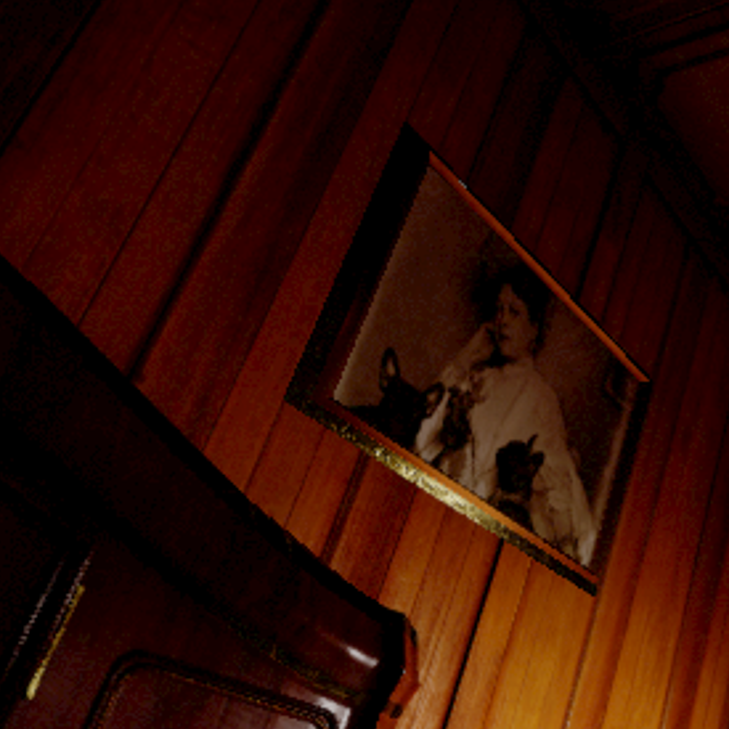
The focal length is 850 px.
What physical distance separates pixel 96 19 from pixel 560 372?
121 cm

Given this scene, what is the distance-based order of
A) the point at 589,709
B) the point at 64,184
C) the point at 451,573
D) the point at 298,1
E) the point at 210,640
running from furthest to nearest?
the point at 589,709 → the point at 451,573 → the point at 298,1 → the point at 64,184 → the point at 210,640

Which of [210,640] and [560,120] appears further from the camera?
[560,120]

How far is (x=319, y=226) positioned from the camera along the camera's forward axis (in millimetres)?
1611

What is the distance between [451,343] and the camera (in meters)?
1.80

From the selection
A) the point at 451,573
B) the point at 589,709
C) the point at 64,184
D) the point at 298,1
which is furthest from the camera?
the point at 589,709

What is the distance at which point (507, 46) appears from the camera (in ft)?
6.55

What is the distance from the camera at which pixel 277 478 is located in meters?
1.51

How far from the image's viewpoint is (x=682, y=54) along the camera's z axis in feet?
6.89

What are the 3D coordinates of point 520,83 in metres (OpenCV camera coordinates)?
(0.38, -0.66, 2.02)

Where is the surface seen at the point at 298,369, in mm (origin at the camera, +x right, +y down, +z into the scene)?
(-105, 14, 1556)

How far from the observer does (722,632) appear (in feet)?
8.27

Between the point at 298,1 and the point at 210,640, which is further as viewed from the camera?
the point at 298,1

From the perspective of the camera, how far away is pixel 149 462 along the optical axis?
800mm

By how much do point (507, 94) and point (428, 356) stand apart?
2.25 feet

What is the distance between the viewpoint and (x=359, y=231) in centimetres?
167

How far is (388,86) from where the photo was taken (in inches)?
68.7

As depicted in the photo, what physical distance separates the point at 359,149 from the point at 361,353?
395 mm

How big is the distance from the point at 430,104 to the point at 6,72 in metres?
0.83

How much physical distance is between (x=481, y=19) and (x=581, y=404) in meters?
0.93

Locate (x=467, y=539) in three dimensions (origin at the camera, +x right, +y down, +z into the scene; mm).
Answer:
(233, 382, 1806)

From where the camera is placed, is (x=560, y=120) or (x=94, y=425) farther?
(x=560, y=120)

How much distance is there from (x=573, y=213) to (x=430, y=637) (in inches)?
43.6
